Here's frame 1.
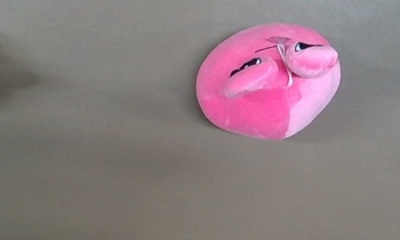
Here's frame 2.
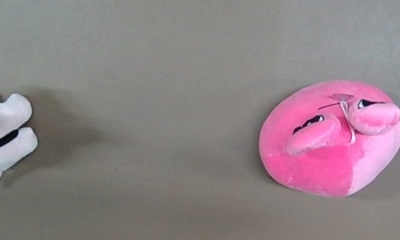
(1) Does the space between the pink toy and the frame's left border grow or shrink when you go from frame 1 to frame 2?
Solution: grow
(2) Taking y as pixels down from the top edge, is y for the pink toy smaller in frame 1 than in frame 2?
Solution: yes
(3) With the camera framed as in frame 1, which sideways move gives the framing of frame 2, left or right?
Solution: left
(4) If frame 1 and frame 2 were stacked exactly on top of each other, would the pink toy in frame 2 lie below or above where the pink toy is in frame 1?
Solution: below
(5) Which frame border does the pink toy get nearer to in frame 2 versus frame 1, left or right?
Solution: right
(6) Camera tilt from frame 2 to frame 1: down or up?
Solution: down
